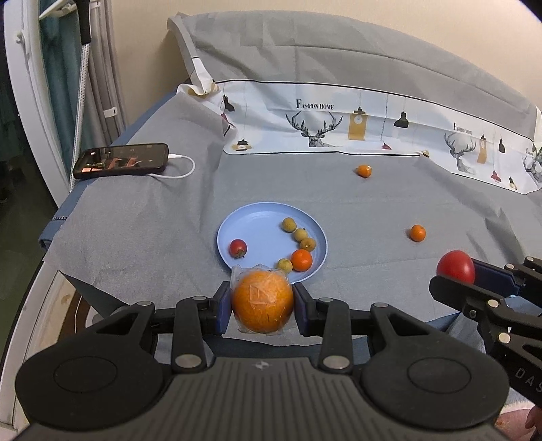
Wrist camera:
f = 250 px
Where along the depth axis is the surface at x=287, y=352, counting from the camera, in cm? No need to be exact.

About 33cm.

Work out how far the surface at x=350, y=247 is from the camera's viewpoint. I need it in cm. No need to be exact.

About 48cm.

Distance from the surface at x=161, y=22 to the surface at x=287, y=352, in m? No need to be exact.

It's about 1.11m.

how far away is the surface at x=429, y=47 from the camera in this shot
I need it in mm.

Its depth is about 571mm.

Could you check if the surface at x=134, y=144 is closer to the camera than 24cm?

no

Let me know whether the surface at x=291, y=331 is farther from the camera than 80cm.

no

